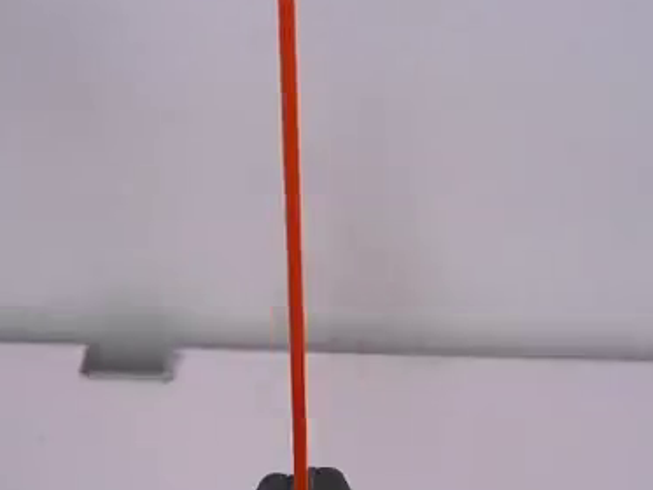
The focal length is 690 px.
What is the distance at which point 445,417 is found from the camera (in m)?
0.469

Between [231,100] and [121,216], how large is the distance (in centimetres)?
11.1

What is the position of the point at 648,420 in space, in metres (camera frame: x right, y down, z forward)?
(0.226, 0.124, 0.485)

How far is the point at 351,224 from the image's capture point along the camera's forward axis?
0.460 meters

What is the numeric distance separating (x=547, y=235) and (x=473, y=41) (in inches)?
6.09

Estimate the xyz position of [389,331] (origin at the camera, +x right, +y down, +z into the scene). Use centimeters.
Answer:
(4.7, 6.6, 52.3)

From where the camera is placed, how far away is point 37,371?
0.462 m

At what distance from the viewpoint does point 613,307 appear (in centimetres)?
52.3

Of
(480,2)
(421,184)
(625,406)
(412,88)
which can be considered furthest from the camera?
(625,406)

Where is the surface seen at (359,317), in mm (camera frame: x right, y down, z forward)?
(24, 54, 512)

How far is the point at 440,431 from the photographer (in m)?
0.459

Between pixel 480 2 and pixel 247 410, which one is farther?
pixel 247 410

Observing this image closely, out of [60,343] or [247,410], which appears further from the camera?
[60,343]

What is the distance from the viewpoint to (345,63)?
0.392 metres

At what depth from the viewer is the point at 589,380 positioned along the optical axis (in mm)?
509

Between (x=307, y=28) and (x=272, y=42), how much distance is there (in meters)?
0.021

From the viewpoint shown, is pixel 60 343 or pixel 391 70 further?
pixel 60 343

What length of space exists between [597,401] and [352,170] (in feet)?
0.804

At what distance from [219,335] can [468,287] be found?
0.612 ft

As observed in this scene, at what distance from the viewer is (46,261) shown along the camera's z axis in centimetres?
46.2

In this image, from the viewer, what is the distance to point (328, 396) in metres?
0.474

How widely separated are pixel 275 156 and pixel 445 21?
126mm

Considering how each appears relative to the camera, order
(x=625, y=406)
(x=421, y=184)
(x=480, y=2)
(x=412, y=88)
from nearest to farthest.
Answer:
(x=480, y=2) → (x=412, y=88) → (x=421, y=184) → (x=625, y=406)
